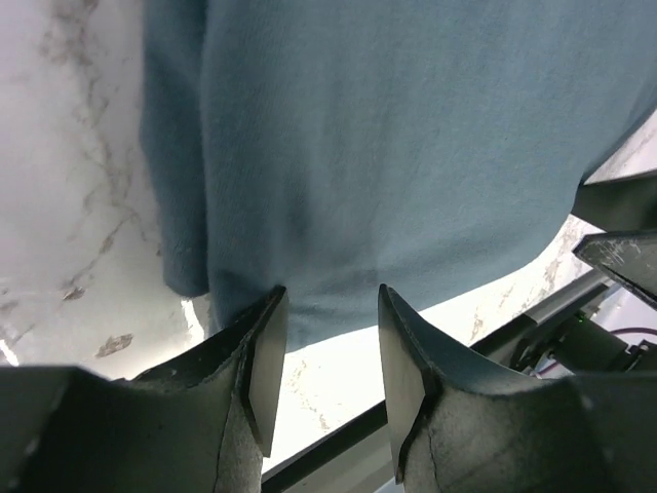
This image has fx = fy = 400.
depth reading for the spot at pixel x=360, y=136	136 mm
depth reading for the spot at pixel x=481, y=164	192 mm
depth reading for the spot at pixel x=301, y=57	106 mm
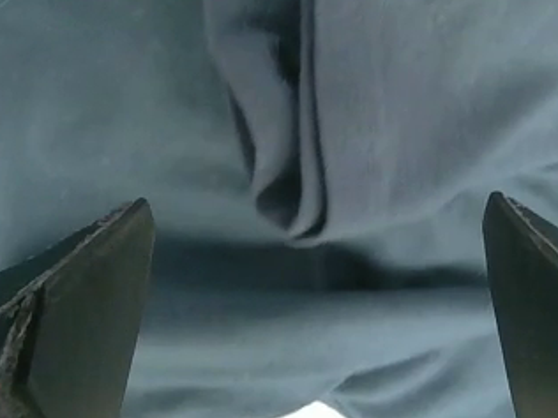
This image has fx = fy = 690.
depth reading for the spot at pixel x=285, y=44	170 mm
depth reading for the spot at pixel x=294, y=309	202 mm
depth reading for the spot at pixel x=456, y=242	228 mm
